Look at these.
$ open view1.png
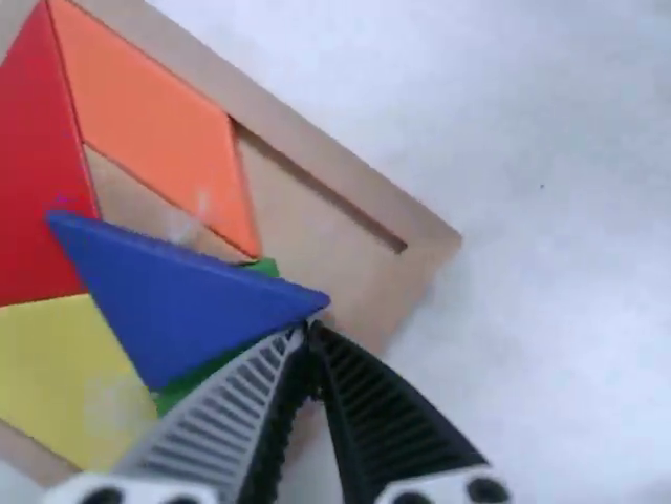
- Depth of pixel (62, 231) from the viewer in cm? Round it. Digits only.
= 11
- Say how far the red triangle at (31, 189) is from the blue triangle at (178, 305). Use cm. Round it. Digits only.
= 4
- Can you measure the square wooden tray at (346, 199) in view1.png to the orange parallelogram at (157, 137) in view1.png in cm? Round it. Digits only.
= 4
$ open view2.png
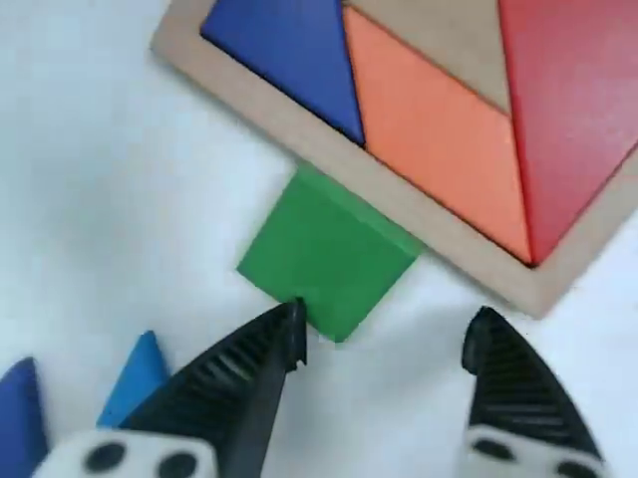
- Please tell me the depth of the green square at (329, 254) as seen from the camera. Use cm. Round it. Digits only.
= 12
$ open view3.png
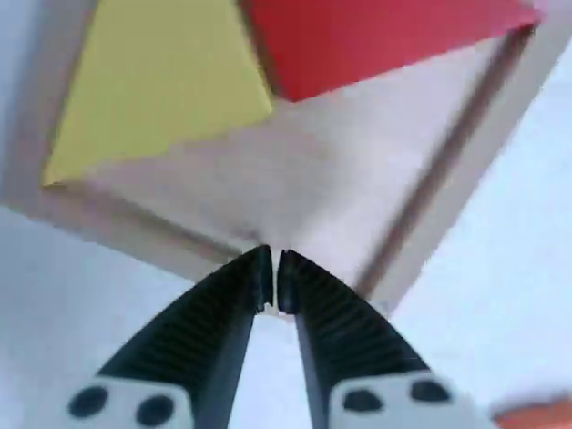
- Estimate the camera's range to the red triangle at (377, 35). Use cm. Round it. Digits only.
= 12
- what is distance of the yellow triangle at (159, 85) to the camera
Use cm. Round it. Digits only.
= 12
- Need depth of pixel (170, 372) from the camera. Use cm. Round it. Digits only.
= 9
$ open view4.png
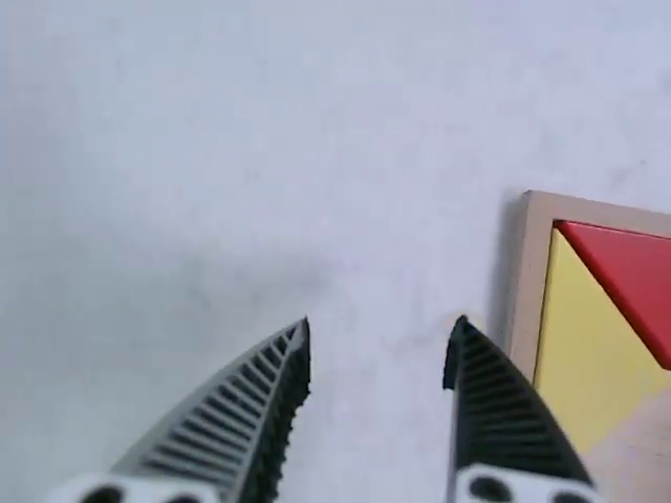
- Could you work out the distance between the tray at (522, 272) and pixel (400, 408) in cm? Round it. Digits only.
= 6
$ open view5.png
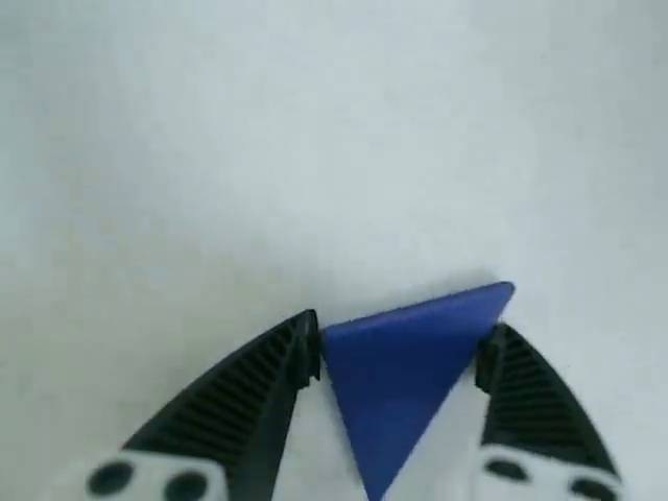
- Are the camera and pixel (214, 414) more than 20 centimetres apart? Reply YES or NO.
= NO.
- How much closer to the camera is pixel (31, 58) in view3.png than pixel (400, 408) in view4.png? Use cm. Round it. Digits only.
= 5
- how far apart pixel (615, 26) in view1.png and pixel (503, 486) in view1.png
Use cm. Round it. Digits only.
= 9
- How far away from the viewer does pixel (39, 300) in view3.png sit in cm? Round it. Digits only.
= 14
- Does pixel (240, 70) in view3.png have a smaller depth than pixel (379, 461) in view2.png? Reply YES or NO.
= YES.
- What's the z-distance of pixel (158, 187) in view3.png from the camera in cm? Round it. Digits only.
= 13
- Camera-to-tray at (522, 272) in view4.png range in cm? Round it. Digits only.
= 17
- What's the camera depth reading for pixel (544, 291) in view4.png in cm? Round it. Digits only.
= 16
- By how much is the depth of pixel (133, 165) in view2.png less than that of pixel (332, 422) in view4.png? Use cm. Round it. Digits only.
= 3
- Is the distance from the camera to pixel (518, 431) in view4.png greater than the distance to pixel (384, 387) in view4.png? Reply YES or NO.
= NO.
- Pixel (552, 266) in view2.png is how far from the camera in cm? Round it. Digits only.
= 11
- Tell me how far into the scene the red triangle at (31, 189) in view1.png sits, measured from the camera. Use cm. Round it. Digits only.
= 11
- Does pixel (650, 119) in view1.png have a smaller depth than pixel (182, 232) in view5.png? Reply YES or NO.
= YES.
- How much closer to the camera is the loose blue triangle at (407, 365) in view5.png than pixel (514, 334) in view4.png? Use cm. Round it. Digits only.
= 5
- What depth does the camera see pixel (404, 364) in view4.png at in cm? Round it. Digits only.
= 16
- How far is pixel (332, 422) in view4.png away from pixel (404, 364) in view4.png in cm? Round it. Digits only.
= 3
